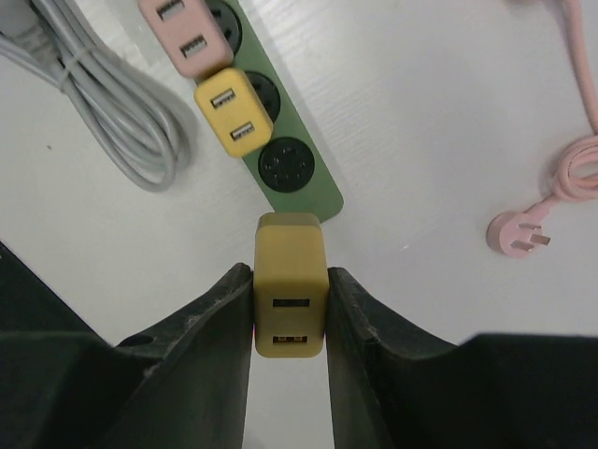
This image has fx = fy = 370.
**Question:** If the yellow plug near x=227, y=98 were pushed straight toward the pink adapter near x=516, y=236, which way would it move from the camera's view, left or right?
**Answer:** right

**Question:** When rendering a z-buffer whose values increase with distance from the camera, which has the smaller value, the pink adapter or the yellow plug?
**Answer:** the yellow plug

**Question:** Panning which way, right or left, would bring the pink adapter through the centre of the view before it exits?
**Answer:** right

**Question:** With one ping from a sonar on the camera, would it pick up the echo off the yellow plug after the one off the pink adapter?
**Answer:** no

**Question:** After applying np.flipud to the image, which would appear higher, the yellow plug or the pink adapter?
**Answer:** the pink adapter

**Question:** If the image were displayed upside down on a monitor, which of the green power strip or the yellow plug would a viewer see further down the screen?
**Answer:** the yellow plug

